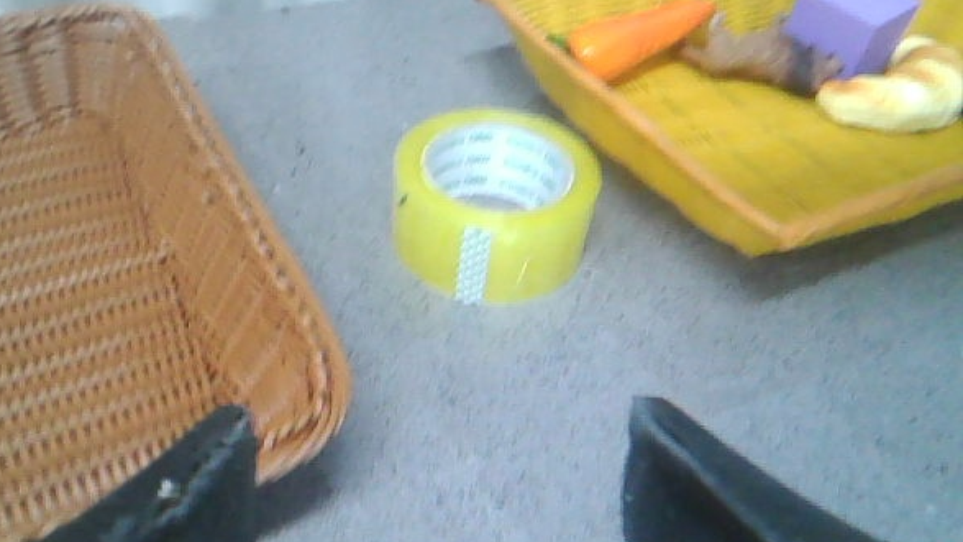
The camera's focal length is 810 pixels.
Prompt: How far in front of the end effector tip, along its axis, is the brown basket at (112,289)?
Response: Roughly 259 millimetres

Prompt: Which way, and how far, should the hand shift sideways to be centered on the brown basket at (112,289)?
Response: Left: 150 millimetres

